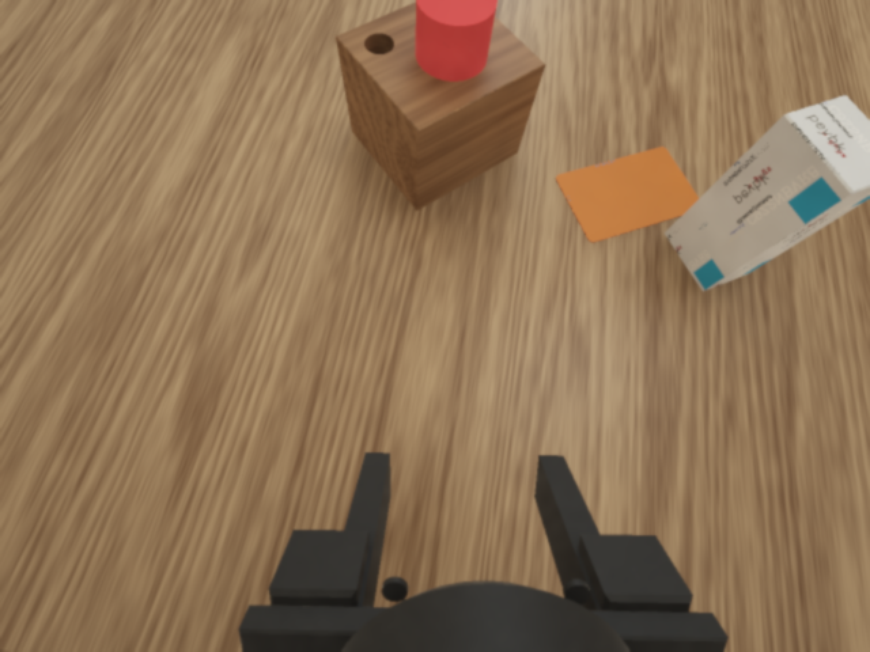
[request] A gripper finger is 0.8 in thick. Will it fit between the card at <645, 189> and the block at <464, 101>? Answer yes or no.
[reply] yes
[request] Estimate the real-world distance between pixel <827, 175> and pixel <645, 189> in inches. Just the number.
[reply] 4.4
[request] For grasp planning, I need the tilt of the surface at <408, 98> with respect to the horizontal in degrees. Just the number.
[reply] 0
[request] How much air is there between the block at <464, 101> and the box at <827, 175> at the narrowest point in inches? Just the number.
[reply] 4.3
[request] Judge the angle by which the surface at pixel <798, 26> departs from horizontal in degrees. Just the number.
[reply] 0
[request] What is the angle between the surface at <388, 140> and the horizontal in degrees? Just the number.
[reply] 90
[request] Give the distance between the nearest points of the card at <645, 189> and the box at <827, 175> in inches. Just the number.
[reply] 0.3
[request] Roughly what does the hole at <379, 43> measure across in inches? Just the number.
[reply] 0.6
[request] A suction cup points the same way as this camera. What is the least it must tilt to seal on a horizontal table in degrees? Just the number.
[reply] 20
